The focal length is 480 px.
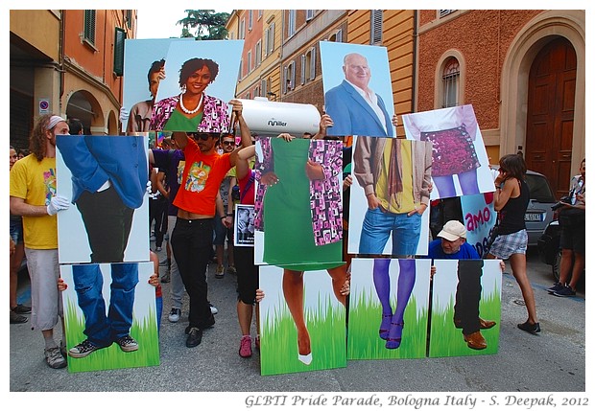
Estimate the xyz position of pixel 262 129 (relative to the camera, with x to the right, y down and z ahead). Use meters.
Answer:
(-0.67, -1.45, 9.21)

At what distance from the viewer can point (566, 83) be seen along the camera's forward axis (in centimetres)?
1085

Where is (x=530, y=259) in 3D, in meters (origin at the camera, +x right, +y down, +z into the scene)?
(4.32, 1.00, 8.94)

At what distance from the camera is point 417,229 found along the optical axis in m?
4.00

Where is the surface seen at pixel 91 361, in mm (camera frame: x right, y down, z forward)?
(-1534, 1165, 3588)

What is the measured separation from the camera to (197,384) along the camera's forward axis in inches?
135

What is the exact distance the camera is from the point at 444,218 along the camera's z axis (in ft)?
19.2

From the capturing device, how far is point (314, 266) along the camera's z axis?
364cm

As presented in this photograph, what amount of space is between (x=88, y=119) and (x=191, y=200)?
60.3ft

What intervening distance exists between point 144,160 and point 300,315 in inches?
66.1

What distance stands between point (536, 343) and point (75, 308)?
4.04m

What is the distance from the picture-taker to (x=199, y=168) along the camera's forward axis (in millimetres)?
4180

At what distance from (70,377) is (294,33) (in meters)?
25.7

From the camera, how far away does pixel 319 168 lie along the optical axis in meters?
3.72

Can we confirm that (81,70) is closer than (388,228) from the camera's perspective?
No

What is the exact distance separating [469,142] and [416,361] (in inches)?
83.4

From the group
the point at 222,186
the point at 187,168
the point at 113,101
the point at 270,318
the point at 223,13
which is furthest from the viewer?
the point at 223,13

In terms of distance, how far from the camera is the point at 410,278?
12.9 ft

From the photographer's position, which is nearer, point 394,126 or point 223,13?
point 394,126

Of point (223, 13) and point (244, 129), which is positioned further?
point (223, 13)

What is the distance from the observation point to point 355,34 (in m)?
18.8

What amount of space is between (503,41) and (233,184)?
28.5 ft

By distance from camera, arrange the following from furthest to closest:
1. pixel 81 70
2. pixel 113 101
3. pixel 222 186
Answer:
pixel 113 101
pixel 81 70
pixel 222 186
